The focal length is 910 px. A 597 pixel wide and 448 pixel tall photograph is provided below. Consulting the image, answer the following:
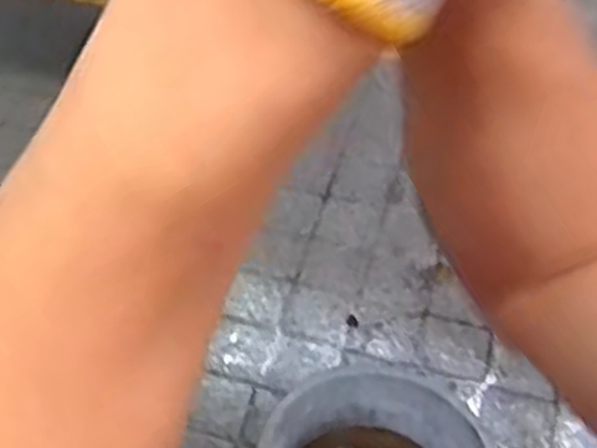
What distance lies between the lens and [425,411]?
5.891 ft

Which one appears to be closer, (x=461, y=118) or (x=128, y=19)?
(x=128, y=19)

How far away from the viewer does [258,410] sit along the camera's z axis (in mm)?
1930

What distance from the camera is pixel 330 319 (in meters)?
2.11

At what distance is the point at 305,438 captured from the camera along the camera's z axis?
1.77 metres

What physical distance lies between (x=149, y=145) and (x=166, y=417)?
0.09 m

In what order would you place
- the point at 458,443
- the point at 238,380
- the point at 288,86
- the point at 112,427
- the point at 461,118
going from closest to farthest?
the point at 288,86 < the point at 112,427 < the point at 461,118 < the point at 458,443 < the point at 238,380

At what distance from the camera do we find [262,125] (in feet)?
0.71

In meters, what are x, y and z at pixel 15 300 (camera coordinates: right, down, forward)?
(-0.072, 0.019, 0.224)

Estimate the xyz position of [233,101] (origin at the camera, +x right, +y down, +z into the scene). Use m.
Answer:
(-0.015, -0.028, 0.214)

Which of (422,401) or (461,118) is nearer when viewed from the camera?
(461,118)

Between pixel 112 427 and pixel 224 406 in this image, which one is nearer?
pixel 112 427

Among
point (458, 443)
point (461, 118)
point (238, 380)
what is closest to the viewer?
point (461, 118)

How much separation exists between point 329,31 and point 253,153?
0.03 metres

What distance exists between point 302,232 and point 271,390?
1.603 feet

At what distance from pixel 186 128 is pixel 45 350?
6.8cm

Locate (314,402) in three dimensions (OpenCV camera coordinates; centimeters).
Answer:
(3.2, 35.6, 180.8)

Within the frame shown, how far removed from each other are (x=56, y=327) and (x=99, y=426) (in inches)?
1.41

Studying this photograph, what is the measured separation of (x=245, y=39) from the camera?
21.2 cm

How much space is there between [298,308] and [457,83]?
1.79 m

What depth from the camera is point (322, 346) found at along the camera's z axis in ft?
6.76

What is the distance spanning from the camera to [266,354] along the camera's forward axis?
80.28 inches

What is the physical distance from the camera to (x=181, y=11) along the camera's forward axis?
0.698 ft
